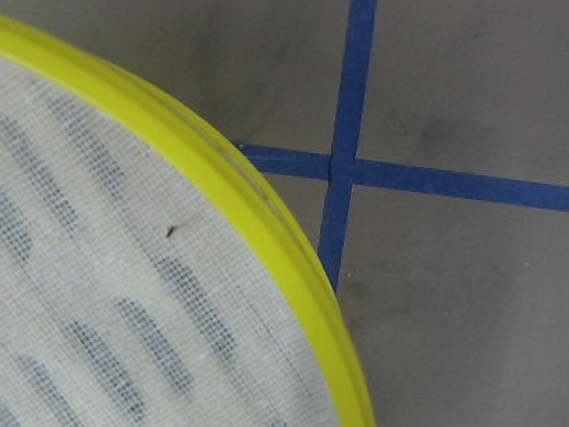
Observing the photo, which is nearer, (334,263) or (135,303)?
(135,303)

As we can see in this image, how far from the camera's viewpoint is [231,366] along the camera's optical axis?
16.8 centimetres

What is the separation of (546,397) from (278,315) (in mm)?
162

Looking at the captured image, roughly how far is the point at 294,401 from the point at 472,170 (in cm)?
13.0

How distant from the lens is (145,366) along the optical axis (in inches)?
6.77

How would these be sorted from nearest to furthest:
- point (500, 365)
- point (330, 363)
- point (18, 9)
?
point (330, 363), point (18, 9), point (500, 365)

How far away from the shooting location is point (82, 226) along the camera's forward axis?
0.17 m

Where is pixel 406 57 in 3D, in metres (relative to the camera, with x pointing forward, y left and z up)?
(0.245, -0.047, 0.059)

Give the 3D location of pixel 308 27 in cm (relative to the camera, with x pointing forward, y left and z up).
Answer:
(24.2, -0.9, 6.9)

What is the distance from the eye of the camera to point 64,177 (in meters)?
0.16

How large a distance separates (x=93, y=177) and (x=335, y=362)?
0.248 ft

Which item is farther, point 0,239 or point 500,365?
point 500,365

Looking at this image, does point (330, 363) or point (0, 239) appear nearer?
point (330, 363)

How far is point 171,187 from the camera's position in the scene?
159 mm

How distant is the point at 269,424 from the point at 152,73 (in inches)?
5.48

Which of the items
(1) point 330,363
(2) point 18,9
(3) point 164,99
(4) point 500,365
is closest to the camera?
(1) point 330,363

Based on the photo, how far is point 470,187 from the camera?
0.25 meters

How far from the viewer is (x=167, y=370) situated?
0.17m

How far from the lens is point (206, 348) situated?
16.9 cm

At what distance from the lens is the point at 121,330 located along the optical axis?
0.561 feet

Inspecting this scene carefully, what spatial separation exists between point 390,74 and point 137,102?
0.14m

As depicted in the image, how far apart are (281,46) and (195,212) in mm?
106

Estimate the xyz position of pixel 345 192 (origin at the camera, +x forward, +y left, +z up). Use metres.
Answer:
(0.251, -0.024, 0.008)
